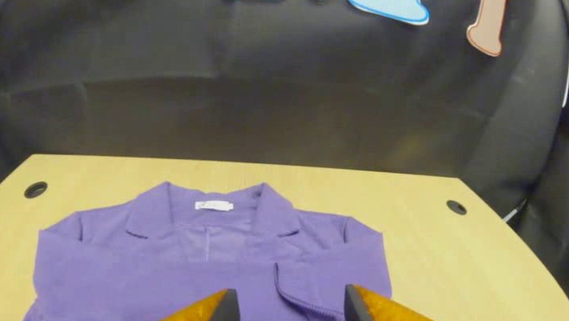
nearer item, the sleeve at <304, 286> vs the pale wooden tabletop at <483, 266>	sleeve
distance between the pale wooden tabletop at <483, 266> and the sleeve at <304, 286> (mm)	292
measured distance the collar at <212, 211> to the garment at <179, 276> (mm)	133
estimated depth of the garment at <179, 276> (mm)	215
Euclidean the surface at <350, 46>–the surface at <272, 222> (mm)	370
the collar at <212, 211> depth (from camera) (mm)	339
